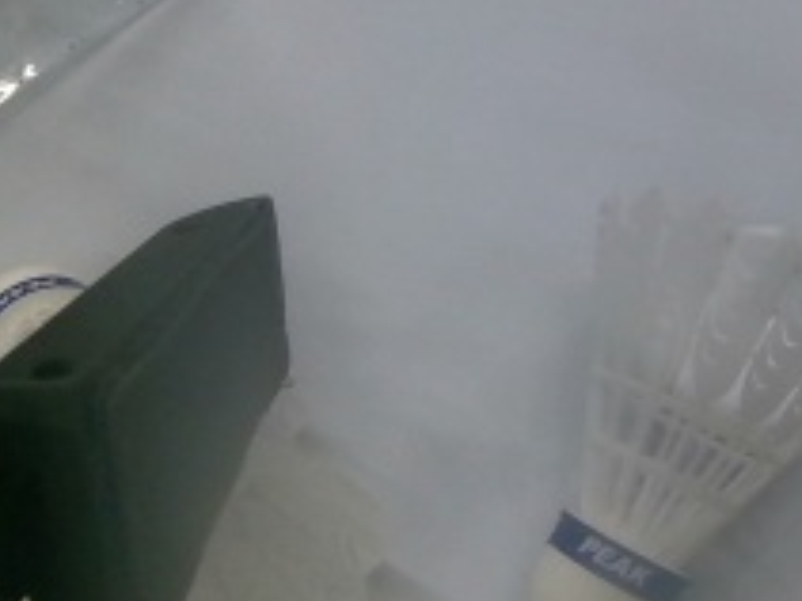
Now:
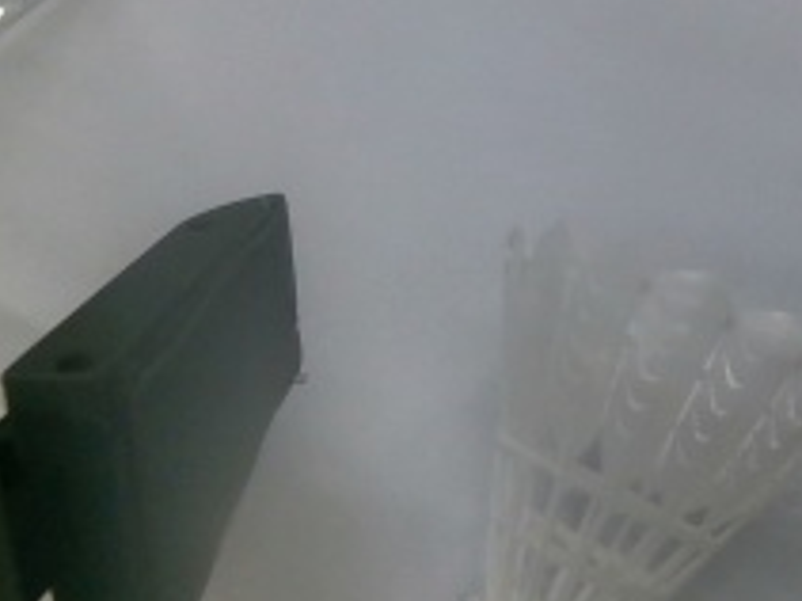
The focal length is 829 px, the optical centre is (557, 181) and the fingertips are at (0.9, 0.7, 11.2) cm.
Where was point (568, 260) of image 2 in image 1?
[661, 218]
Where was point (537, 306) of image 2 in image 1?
[632, 259]
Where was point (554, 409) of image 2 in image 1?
[646, 345]
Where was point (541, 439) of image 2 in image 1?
[635, 370]
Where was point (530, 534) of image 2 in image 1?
[624, 449]
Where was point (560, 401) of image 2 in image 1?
[652, 337]
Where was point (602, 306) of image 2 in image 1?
[691, 255]
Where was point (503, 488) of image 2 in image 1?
[600, 415]
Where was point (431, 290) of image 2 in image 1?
[517, 260]
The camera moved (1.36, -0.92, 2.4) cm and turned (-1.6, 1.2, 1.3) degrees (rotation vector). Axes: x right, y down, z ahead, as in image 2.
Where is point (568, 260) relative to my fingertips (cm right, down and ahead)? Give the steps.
In image 1: (661, 218)
Lens distortion: small
Without the rotation = (661, 218) rotated by (1.6, -1.2, -1.3) degrees = (644, 193)
Shift in x = 644 - 568 = 76 px
Pixels from centre = 644 - 557 = 87 px
Depth = (focal length * move right - pixels from centre * move ahead) / shift = (829 * 1.36 - 87 * 2.4) / 76 = (1127.44 - 208.8) / 76 = 918.64 / 76 = 12.1 cm
Right of the camera = (x - centre x) * depth / focal length = (568 - 557) * 12.1 / 829 = 0.2 cm
Down from the camera = (y - centre y) * depth / focal length = (260 - 181) * 12.1 / 829 = 1.2 cm
From the fingertips = (right, down, depth) - fingertips = (0.2, 1.2, 12.1) - (0.9, 0.7, 11.2) = (-0.7, 0.5, 0.9) cm
Is that point where the fingertips would close? maybe
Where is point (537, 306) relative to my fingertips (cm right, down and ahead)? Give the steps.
In image 1: (632, 259)
Lens distortion: small
Without the rotation = (632, 259) rotated by (1.6, -1.2, -1.3) degrees = (616, 234)
Shift in x = 616 - 537 = 79 px
Pixels from centre = 616 - 557 = 59 px
Depth = (focal length * move right - pixels from centre * move ahead) / shift = (829 * 1.36 - 59 * 2.4) / 79 = (1127.44 - 141.6) / 79 = 985.84 / 79 = 12.5 cm
Right of the camera = (x - centre x) * depth / focal length = (537 - 557) * 12.5 / 829 = -0.3 cm
Down from the camera = (y - centre y) * depth / focal length = (306 - 181) * 12.5 / 829 = 1.9 cm
From the fingertips = (right, down, depth) - fingertips = (-0.3, 1.9, 12.5) - (0.9, 0.7, 11.2) = (-1.2, 1.2, 1.3) cm
Is that point where the fingertips would close? maybe
